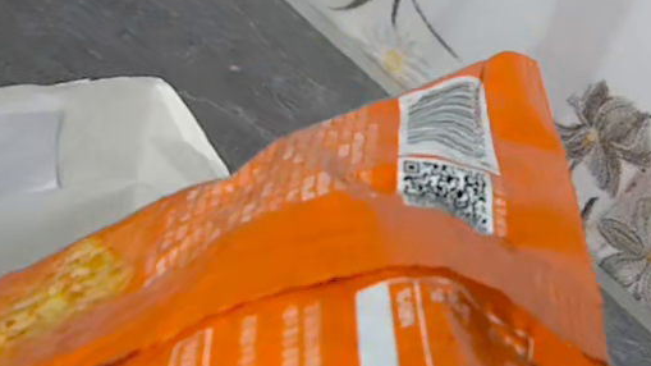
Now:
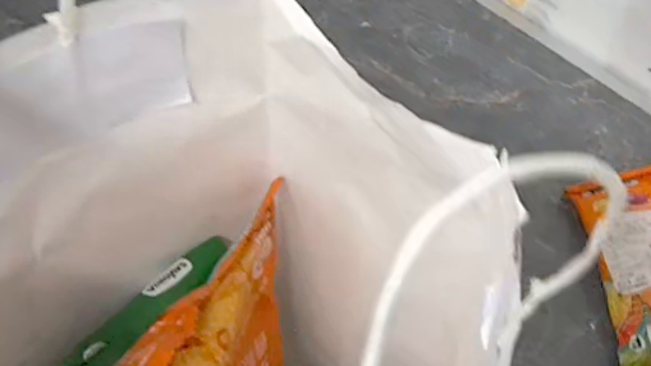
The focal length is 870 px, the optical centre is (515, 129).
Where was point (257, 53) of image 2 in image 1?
[134, 145]
